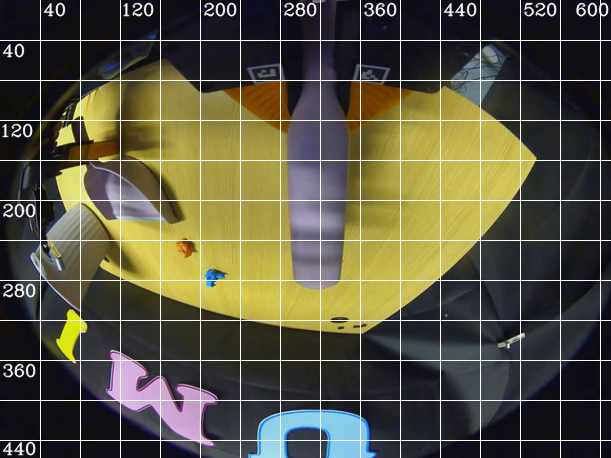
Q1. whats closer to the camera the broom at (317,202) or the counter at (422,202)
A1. the broom

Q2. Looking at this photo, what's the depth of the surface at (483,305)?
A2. 0.479 m

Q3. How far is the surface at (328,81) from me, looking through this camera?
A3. 0.082 m

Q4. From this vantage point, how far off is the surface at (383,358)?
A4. 0.595 m

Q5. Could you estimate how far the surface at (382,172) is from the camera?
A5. 0.246 m

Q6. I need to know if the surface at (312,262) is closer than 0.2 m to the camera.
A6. yep

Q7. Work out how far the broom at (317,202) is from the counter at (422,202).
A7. 0.233 m

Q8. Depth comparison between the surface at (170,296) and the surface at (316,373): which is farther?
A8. the surface at (170,296)

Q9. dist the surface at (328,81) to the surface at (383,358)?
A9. 0.883 m

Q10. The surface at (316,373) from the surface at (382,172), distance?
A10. 0.677 m

